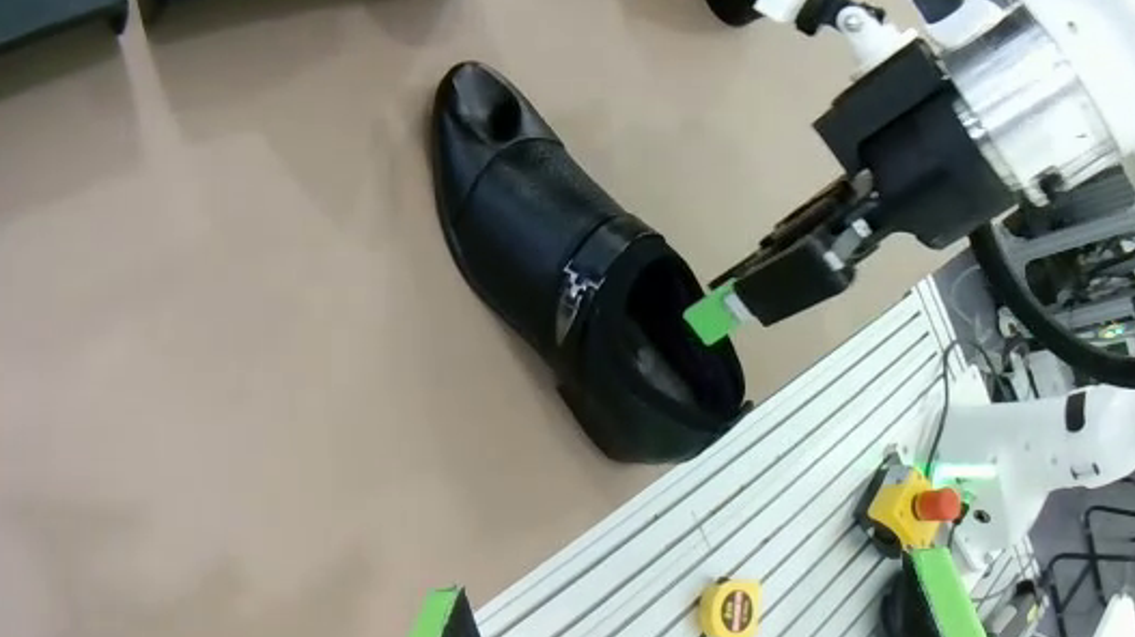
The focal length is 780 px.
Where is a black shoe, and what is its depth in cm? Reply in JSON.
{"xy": [552, 259], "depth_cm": 42.0}
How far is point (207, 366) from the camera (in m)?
0.349
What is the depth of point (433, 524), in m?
0.416
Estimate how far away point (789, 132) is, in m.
0.674
